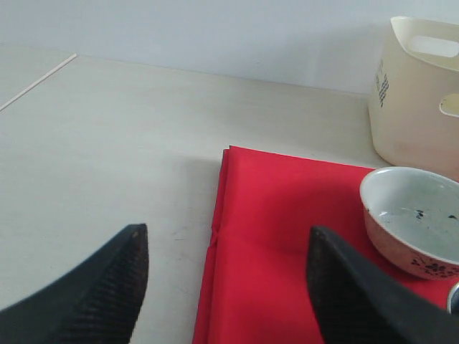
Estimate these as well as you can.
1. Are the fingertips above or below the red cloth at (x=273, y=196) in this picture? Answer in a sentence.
The fingertips appear below the red cloth at (x=273, y=196) in the picture.
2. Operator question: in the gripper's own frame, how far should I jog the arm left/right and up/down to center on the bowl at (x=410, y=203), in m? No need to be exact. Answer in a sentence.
You'd move 0.19 metres right and 0.10 metres down.
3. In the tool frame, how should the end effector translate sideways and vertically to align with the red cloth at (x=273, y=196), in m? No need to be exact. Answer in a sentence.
Move 0.05 metres right and 0.10 metres down.
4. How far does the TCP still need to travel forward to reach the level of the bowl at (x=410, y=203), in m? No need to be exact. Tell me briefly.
0.23 metres forward.
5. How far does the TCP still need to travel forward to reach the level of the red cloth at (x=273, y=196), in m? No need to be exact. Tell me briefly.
0.24 metres forward.
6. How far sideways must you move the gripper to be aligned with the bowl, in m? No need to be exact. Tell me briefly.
Around 0.19 metres right.
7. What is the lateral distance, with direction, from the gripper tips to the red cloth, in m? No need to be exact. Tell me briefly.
Something like 0.05 metres right.
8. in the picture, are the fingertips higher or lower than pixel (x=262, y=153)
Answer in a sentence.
The fingertips are lower in the picture.
